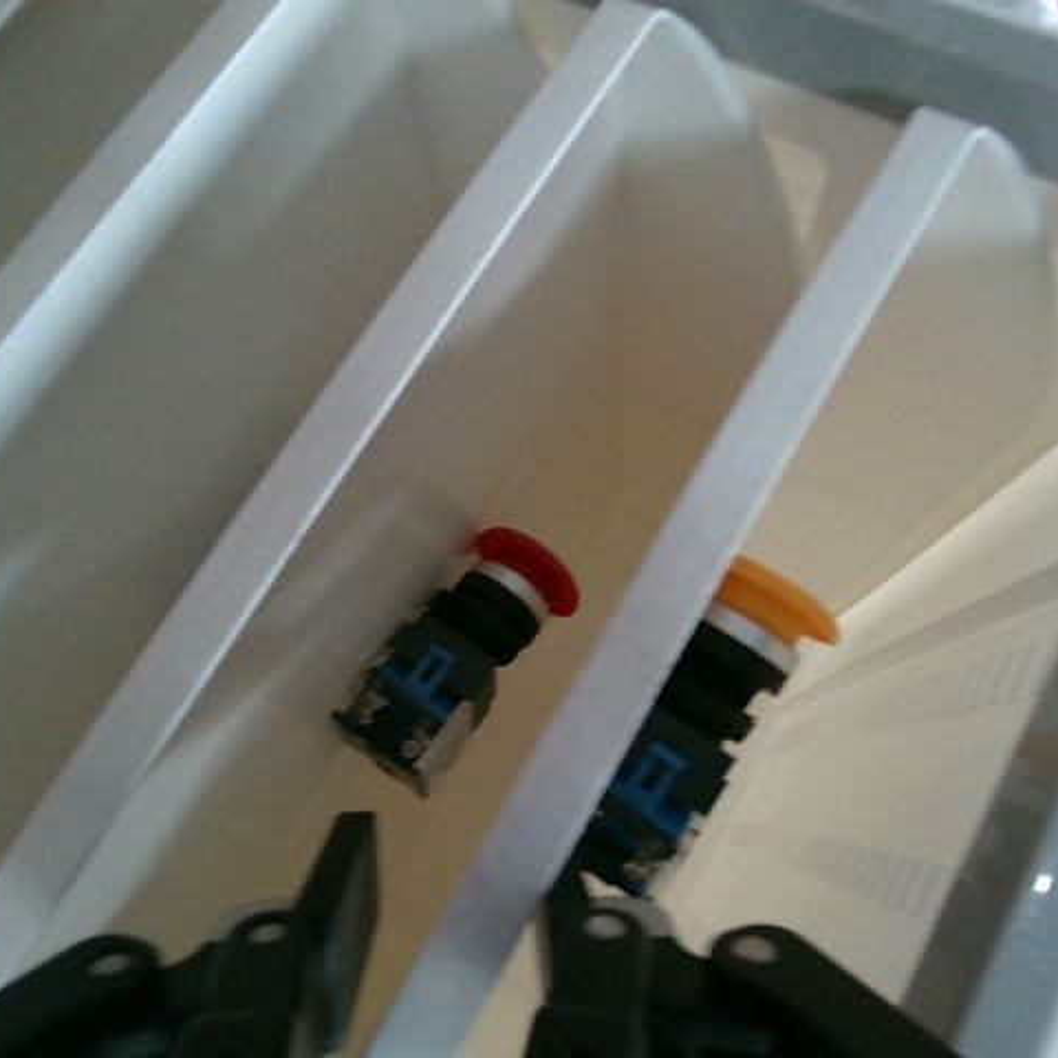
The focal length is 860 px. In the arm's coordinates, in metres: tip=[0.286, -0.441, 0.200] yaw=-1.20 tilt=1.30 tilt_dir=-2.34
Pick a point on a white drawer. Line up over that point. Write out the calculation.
White drawer: pixel (435, 320)
Going straight down, the gripper lands at: (222, 702)
Gap right in the picture ≈ 0.075 m
Gap up in the picture ≈ 0.048 m
Picture right, in the arm's axes = (cos(yaw), sin(yaw)) = (cos(-1.20), sin(-1.20)) = (0.362, -0.932)
Picture up, in the arm's axes = (-sin(yaw), cos(yaw)) = (0.932, 0.362)
Move = gap right · picture right + gap up · picture up = 0.075 · (0.362, -0.932) + 0.048 · (0.932, 0.362) = (0.072, -0.053) m
Target = tip + move = (0.286, -0.441) + (0.072, -0.053) = (0.358, -0.494) m
Length of the move = √(0.072² + (-0.053)²) = 0.089 m
Lined up before moving (within 0.02 m)? 0.089 ≥ 0.02, so no
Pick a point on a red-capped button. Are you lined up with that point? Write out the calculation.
Red-capped button: pixel (455, 653)
Going straight down, the gripper lands at: (222, 702)
Gap right in the picture ≈ 0.049 m
Gap up in the picture ≈ -0.073 m (measured in the arm's xy plane; from this camera angle, the point appears above the landing spot)
Picture right, in the arm's axes = (cos(yaw), sin(yaw)) = (cos(-1.20), sin(-1.20)) = (0.362, -0.932)
Picture up, in the arm's axes = (-sin(yaw), cos(yaw)) = (0.932, 0.362)
Move = gap right · picture right + gap up · picture up = 0.049 · (0.362, -0.932) + (-0.073) · (0.932, 0.362) = (-0.050, -0.072) m
Target = tip + move = (0.286, -0.441) + (-0.050, -0.072) = (0.236, -0.513) m
Length of the move = √((-0.050)² + (-0.072)²) = 0.088 m
Lined up (within 0.02 m)? 0.088 ≥ 0.02, so no
